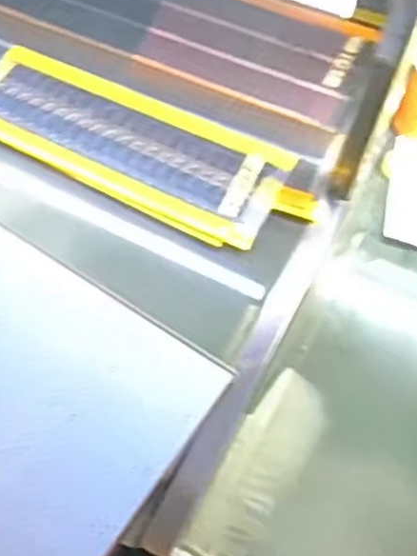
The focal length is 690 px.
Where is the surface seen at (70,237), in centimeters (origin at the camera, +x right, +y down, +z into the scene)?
(-17.9, -5.3, 89.6)

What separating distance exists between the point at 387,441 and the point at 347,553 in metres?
0.144

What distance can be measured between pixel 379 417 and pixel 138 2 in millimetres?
724

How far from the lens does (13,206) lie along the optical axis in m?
0.906

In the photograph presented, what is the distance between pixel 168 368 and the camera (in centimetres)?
75.4

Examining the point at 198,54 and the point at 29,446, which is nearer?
the point at 29,446

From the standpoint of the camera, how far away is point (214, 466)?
696mm

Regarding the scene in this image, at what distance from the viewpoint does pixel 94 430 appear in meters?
0.704

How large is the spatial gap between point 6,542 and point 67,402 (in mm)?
150

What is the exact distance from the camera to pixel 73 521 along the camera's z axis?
0.654 meters

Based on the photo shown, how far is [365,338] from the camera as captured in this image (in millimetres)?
836

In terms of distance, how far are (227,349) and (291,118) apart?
13.99 inches

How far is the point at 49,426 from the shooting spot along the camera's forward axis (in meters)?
0.700

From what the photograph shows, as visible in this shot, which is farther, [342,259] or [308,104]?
[308,104]

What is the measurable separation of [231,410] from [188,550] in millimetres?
145

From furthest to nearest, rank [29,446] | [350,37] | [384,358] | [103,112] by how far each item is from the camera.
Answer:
[350,37], [103,112], [384,358], [29,446]

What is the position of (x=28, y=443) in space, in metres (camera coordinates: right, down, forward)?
(-0.180, 0.165, 0.684)

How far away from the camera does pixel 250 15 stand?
1.080 metres

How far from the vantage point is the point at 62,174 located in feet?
2.970

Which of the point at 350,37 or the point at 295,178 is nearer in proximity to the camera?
the point at 295,178

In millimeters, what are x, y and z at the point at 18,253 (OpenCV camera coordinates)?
(-236, -30, 851)

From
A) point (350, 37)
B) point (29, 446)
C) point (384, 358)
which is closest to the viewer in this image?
point (29, 446)

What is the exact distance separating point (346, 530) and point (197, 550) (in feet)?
0.926
